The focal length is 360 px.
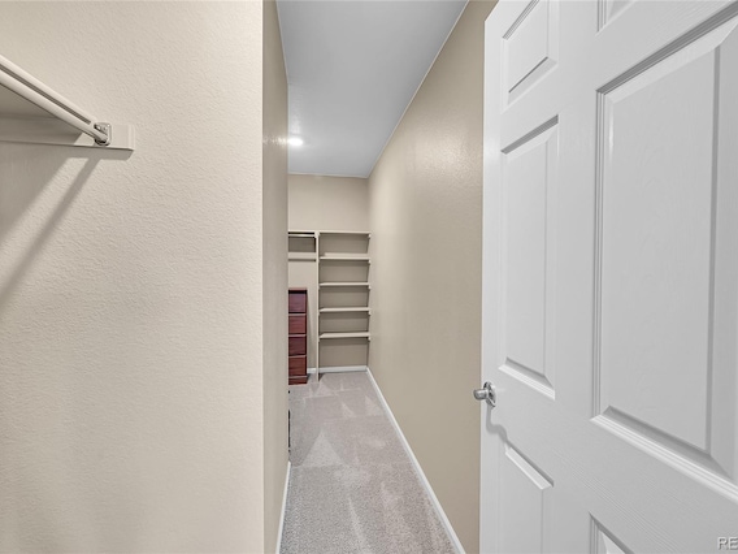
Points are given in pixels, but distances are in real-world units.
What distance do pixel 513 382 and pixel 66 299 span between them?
4.12ft

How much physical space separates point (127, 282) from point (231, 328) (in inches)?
12.6

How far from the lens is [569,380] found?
2.29 ft

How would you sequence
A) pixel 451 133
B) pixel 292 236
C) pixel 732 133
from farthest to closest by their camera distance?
1. pixel 292 236
2. pixel 451 133
3. pixel 732 133

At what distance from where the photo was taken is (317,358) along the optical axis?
452 cm

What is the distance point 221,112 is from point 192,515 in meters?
1.21

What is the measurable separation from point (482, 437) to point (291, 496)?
148 cm

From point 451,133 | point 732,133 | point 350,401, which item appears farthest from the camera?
point 350,401

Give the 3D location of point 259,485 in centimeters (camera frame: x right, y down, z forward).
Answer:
(-34, 65, 113)

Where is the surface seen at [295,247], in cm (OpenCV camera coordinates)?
(-92, -37, 460)

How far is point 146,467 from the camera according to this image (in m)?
1.10

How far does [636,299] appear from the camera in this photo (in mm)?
554

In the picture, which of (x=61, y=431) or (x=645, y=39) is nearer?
(x=645, y=39)

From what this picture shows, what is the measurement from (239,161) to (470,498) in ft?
5.26

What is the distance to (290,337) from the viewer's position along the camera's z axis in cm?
421

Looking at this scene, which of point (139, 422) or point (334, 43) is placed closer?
point (139, 422)

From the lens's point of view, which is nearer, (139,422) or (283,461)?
(139,422)

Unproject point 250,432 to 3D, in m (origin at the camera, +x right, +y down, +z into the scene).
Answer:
(-0.36, 0.48, 1.13)

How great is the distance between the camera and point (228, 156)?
1102 millimetres

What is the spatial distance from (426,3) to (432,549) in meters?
2.53

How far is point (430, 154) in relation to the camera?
2126 millimetres

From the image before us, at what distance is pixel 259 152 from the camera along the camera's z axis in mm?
1113

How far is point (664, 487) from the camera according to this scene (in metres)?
0.50
